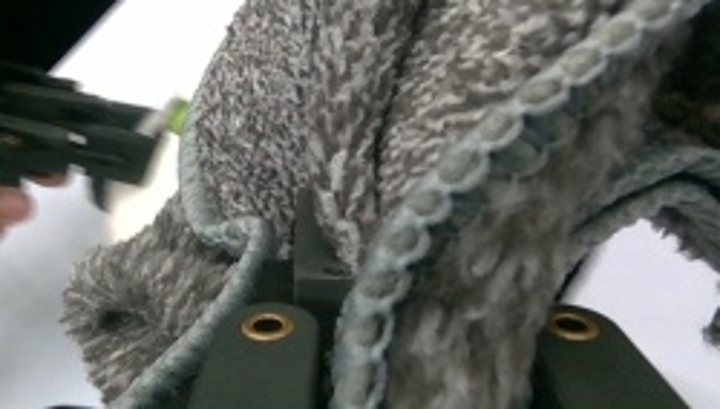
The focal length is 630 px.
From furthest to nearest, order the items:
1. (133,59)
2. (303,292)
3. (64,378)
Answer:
(133,59) → (64,378) → (303,292)

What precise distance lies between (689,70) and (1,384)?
0.42 meters

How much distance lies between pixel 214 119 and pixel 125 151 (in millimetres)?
173

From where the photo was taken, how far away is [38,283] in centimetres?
41.8

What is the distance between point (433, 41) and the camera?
7.4cm

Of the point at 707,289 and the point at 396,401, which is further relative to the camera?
the point at 707,289

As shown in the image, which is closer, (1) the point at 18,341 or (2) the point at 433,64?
(2) the point at 433,64

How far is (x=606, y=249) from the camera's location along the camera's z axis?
284mm

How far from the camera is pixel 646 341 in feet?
0.85

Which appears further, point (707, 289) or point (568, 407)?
point (707, 289)

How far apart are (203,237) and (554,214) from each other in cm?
7.2

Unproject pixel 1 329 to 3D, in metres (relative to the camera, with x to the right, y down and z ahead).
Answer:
(-0.240, 0.084, 0.408)

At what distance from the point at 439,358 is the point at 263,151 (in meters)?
0.05

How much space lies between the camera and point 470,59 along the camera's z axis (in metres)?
0.07

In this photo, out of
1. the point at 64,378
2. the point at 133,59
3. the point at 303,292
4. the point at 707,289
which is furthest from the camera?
the point at 133,59

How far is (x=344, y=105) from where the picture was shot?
77 mm

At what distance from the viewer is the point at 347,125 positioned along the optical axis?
7.7 cm

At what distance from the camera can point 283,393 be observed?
0.06 meters

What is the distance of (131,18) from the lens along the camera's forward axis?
22.40 inches

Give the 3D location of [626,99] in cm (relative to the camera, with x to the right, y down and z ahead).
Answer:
(2.9, -1.1, 6.9)

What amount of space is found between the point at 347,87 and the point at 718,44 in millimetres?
49

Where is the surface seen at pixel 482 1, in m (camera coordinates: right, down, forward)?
(0.014, -0.023, 0.070)

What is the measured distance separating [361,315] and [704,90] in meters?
0.06
